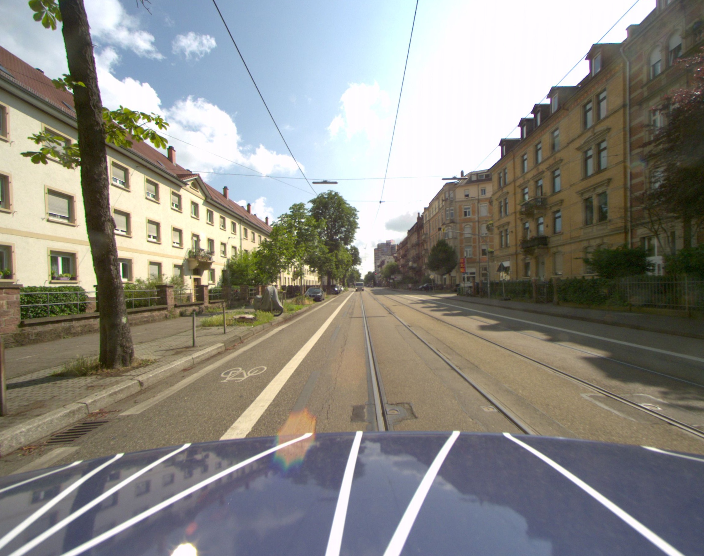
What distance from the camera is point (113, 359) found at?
522 cm

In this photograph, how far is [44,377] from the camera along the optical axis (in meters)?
5.39

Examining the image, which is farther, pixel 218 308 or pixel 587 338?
pixel 218 308

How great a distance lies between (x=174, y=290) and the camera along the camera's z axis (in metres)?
14.7

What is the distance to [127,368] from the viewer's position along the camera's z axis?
5395 mm

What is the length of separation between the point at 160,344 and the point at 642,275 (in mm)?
21044

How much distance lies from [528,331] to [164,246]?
79.7 feet

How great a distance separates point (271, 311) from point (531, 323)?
11337 millimetres

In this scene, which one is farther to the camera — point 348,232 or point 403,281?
point 403,281

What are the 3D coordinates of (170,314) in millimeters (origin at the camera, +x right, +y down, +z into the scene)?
(-8247, 1653, 13222)

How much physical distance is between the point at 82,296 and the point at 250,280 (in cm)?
2221

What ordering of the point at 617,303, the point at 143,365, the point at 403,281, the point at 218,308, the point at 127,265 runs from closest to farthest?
the point at 143,365 → the point at 617,303 → the point at 218,308 → the point at 127,265 → the point at 403,281

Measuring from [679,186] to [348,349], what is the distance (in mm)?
10364

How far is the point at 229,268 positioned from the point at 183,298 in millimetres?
18215

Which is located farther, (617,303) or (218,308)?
(218,308)

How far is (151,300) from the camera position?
1261 centimetres

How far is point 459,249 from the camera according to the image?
176 ft

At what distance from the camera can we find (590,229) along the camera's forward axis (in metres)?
20.8

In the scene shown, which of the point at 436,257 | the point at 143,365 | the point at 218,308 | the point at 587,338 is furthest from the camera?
the point at 436,257

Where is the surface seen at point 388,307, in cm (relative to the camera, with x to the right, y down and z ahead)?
(250, 202, 1947)

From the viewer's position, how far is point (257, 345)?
341 inches

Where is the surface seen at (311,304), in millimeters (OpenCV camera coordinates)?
(-3263, 2181, 23062)

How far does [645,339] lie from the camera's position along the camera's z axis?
7.50 m
